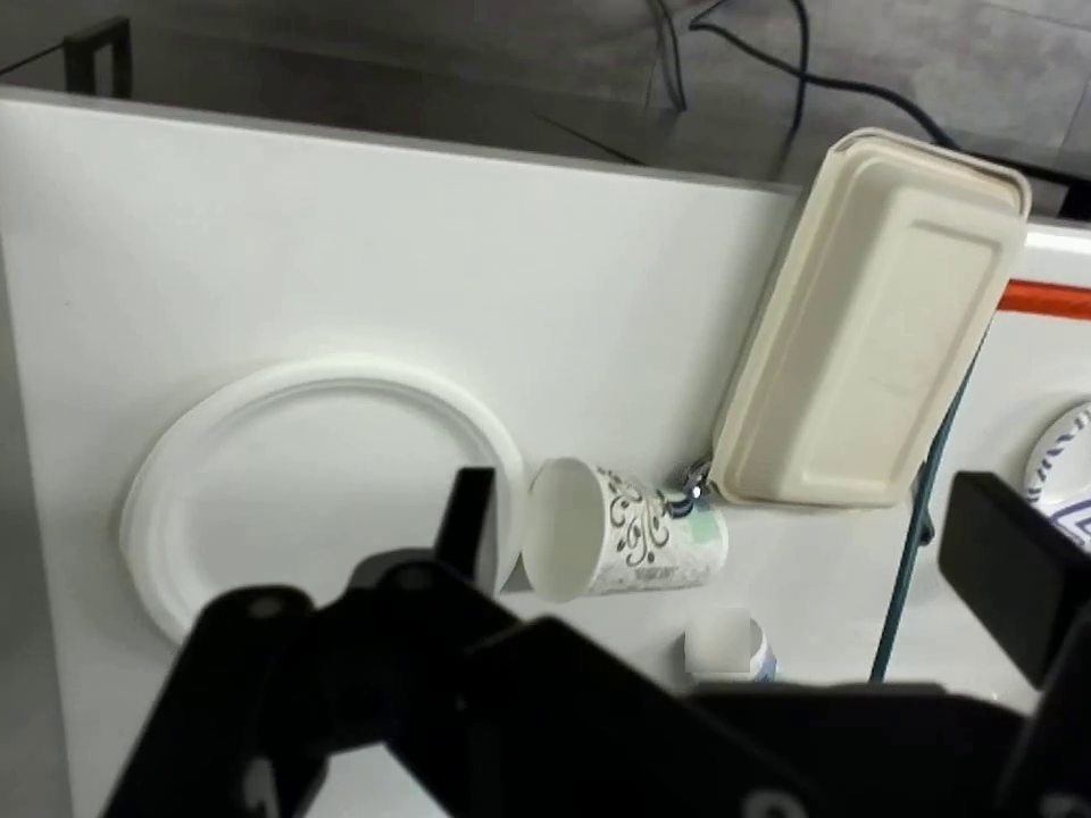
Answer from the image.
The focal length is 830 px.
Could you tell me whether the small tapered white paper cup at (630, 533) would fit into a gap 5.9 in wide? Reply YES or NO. YES.
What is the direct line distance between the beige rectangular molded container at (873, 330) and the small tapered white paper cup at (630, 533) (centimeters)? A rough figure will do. ~18 cm.
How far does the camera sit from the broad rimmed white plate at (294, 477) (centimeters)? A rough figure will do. ~47 cm.
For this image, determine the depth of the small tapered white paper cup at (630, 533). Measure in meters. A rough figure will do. ~0.48 m.
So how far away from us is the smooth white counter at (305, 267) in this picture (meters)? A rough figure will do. ~0.42 m.
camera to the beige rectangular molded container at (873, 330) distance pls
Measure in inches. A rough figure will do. ~19 in.
